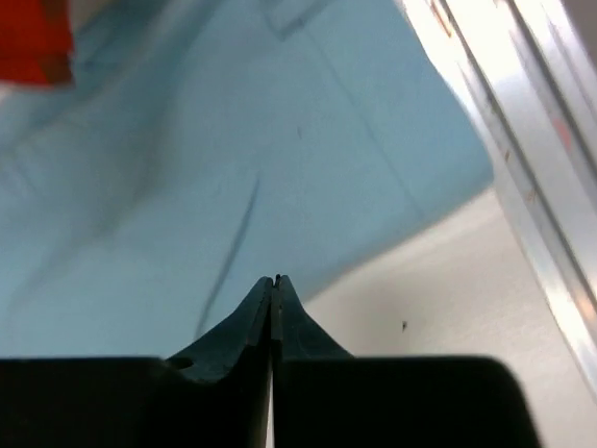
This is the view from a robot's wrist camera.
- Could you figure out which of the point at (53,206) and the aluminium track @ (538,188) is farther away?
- My answer is the point at (53,206).
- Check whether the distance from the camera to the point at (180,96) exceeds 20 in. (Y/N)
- N
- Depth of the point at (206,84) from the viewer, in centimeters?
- I'd say 26.7 cm.
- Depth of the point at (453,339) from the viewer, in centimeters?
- Estimated at 24.3 cm.
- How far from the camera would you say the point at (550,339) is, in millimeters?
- I'd estimate 228 mm.
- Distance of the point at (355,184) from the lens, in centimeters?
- Somewhere near 24.8 cm.
